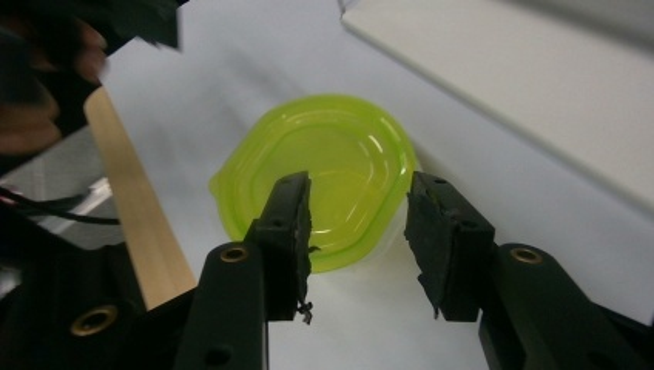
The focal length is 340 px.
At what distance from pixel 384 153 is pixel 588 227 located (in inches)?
4.77

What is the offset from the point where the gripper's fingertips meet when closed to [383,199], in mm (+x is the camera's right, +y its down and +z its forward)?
(18, 1, 46)

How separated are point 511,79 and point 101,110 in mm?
424

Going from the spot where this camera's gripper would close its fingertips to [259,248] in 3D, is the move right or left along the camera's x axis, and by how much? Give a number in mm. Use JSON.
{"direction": "left", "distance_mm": 23}

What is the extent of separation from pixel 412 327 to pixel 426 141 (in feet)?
0.405

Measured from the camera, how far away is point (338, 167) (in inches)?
6.89

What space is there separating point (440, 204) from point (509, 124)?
0.554 feet

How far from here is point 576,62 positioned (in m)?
0.217

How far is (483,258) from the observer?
7.2cm

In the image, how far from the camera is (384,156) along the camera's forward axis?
0.550 feet

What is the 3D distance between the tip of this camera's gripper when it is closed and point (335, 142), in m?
0.076

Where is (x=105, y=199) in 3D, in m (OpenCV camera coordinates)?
(-0.805, 0.055, 1.215)

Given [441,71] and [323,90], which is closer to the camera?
[441,71]

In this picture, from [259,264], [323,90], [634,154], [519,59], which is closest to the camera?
[259,264]

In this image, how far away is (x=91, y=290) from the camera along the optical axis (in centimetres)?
28.9

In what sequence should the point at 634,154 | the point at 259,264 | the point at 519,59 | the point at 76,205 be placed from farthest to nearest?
the point at 76,205 > the point at 519,59 > the point at 634,154 > the point at 259,264

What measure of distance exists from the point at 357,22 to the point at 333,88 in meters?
0.068

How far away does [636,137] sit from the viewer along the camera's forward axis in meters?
0.184

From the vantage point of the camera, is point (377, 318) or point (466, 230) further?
point (377, 318)

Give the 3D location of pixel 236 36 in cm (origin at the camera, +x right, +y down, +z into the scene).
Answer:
(-9.8, -16.2, 36.4)

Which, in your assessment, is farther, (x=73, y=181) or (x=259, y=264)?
(x=73, y=181)

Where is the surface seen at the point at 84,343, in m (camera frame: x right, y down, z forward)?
(-0.039, 0.026, 0.054)

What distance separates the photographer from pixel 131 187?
31.5 centimetres

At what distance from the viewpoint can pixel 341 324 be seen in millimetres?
196

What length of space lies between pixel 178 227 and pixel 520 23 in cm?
30.2

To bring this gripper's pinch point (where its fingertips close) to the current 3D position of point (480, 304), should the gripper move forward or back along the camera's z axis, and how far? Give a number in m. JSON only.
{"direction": "back", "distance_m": 0.039}

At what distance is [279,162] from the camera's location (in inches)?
7.48
